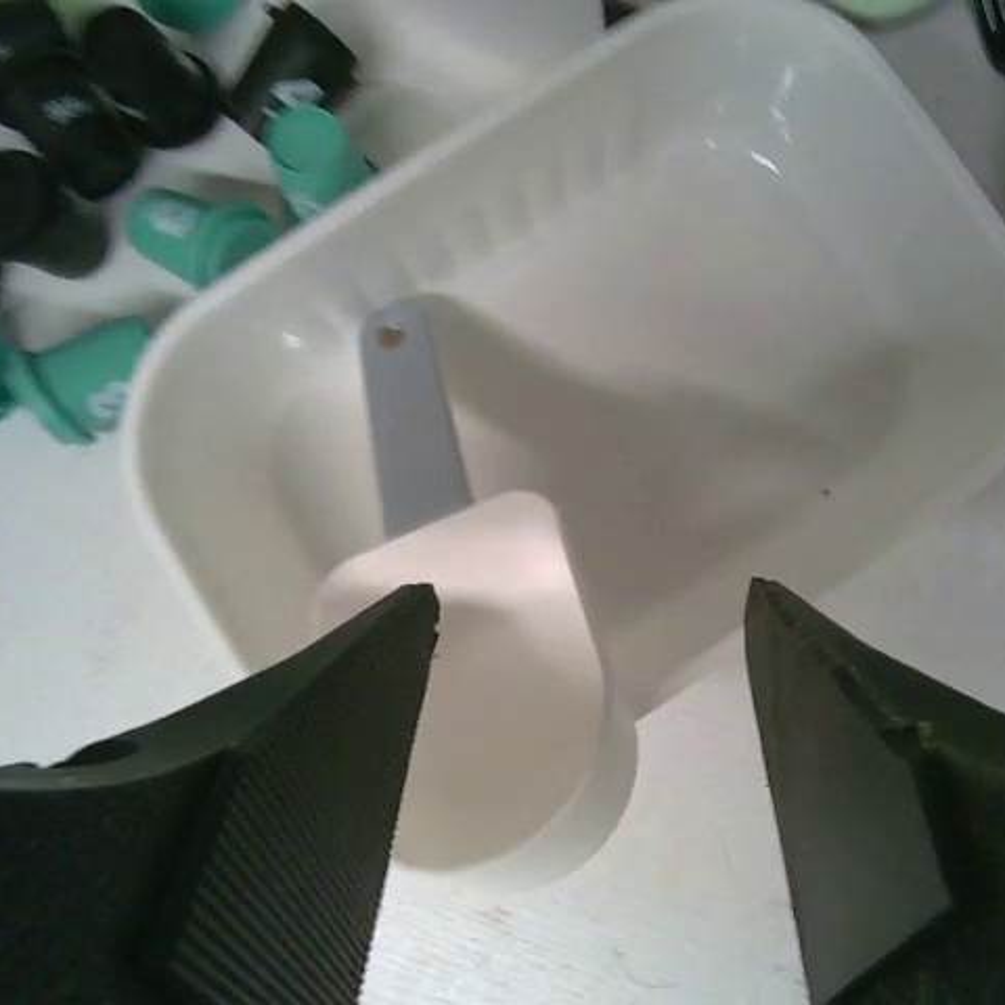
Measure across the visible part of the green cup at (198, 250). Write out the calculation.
Real size ≈ 2.6 cm
Edges: (194, 282), (206, 202)
Size in the image = √((206 - 194)² + (282 - 202)²) = 81 px
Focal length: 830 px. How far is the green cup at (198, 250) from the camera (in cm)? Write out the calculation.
Depth = focal length · real size / size in the image = 830 · 2.6 / 81 = 26.6 cm
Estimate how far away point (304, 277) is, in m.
0.25
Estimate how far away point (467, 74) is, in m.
0.30
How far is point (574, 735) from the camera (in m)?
0.18
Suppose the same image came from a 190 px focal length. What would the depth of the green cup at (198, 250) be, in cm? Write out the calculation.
Depth = focal length · real size / size in the image = 190 · 2.6 / 81 = 6.1 cm
